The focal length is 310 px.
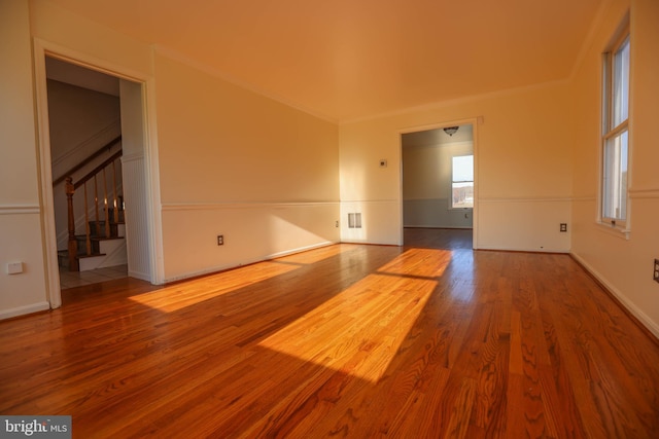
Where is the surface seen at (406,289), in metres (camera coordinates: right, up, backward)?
(0.67, -0.61, -2.76)

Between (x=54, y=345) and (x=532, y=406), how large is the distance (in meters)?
2.38

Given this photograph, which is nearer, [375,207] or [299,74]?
[299,74]

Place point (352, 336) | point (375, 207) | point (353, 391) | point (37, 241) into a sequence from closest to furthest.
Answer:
point (353, 391), point (352, 336), point (37, 241), point (375, 207)

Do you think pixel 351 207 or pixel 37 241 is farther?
pixel 351 207

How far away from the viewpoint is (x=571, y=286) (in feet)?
8.99

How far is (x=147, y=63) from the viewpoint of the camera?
3.03m

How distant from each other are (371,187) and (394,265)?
226 cm

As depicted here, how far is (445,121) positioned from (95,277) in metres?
5.16

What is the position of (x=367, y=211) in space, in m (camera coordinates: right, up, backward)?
(0.69, 0.15, -5.80)

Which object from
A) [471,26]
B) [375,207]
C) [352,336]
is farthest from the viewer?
[375,207]

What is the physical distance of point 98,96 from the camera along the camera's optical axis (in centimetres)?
501

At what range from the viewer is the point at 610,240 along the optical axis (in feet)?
8.27

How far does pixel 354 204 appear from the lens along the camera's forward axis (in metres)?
5.92

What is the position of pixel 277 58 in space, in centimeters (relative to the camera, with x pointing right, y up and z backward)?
(-56, 175, -340)

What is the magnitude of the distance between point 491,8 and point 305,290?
2.84 meters

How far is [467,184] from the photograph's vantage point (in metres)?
8.42

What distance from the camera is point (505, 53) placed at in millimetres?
3383

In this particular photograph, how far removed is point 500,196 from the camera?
4625 mm

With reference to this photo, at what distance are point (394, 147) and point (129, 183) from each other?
3.98 meters

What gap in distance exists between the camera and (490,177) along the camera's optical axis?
468 cm

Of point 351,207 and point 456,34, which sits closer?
point 456,34

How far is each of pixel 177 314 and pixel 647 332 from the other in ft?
9.55
